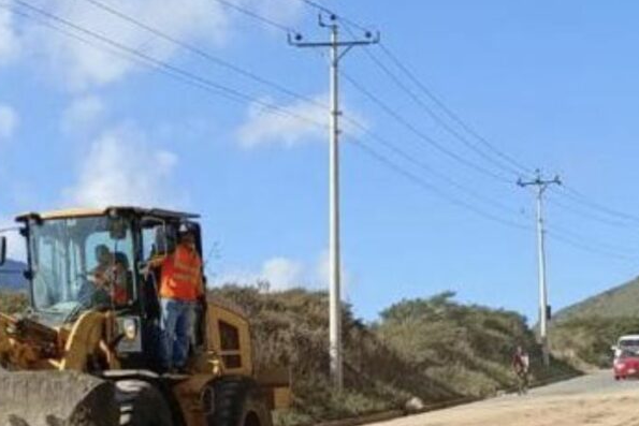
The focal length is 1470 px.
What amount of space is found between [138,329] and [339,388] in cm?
2288

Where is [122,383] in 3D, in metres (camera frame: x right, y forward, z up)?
(-2.14, 16.04, -1.86)

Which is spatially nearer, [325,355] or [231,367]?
[231,367]

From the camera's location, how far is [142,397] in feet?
51.6

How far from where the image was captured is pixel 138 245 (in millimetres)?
17668

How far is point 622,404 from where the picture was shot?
39781 mm

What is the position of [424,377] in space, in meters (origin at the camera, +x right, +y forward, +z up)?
(3.80, 53.08, -5.94)

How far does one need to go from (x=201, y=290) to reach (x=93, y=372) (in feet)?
7.59

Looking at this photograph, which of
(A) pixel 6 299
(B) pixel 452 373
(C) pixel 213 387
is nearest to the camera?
(C) pixel 213 387

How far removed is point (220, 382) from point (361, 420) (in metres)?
20.2

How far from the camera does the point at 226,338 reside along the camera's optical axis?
64.8 ft

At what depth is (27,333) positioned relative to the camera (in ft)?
55.0

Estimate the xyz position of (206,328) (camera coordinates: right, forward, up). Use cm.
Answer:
(-145, 1897, -149)

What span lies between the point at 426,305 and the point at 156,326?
62333mm

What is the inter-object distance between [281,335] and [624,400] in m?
9.99

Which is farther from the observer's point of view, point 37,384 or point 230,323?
point 230,323

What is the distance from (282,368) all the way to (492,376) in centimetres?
4448

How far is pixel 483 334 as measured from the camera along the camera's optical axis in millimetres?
76690

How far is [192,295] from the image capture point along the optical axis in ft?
59.5

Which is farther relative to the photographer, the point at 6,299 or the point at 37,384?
the point at 6,299

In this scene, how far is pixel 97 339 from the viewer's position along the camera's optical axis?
1694 cm

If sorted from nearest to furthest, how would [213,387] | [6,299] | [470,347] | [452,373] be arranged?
[213,387]
[6,299]
[452,373]
[470,347]

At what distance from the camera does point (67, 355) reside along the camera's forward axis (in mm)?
16323
